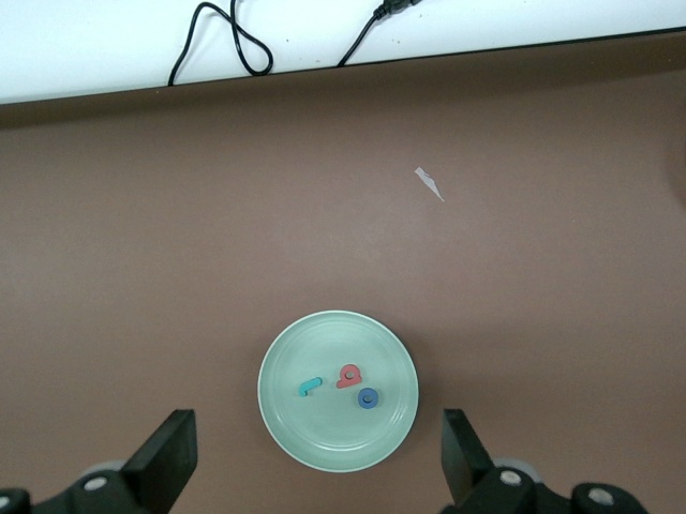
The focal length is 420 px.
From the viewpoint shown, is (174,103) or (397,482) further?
(174,103)

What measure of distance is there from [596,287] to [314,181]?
375 millimetres

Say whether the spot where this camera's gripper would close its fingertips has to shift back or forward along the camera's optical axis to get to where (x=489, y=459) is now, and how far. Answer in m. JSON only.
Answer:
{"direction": "back", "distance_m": 0.048}

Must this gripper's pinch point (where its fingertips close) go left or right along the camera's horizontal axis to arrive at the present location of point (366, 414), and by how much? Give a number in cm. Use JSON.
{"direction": "right", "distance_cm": 3.5}

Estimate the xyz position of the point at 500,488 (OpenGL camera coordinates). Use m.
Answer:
(0.037, -0.055, -0.100)

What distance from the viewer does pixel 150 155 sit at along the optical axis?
1.853ft

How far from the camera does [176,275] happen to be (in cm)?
55.5

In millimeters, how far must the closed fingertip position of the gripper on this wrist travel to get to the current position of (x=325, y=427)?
390

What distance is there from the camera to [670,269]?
497mm

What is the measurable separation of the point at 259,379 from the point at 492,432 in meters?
0.295

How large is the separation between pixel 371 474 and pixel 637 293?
0.397 m

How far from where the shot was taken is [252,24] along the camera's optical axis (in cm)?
55.3

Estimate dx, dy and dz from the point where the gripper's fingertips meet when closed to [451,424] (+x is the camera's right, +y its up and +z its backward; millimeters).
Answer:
(45, 9, 29)

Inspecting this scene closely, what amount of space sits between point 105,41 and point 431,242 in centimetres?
52.7

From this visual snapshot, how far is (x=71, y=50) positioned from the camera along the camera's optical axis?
0.578m

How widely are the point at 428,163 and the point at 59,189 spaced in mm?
508

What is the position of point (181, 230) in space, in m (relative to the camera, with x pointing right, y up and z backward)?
(-0.221, 0.042, -0.557)

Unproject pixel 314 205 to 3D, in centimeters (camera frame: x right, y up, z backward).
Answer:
(-4.1, 7.4, -54.1)

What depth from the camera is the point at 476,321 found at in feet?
1.698

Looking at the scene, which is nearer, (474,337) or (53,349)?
(474,337)

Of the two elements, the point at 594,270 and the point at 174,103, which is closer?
the point at 594,270

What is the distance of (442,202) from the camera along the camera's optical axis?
526mm

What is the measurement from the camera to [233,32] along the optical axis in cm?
55.5

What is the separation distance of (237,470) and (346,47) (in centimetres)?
57.5

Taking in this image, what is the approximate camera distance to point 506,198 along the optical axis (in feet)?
1.701
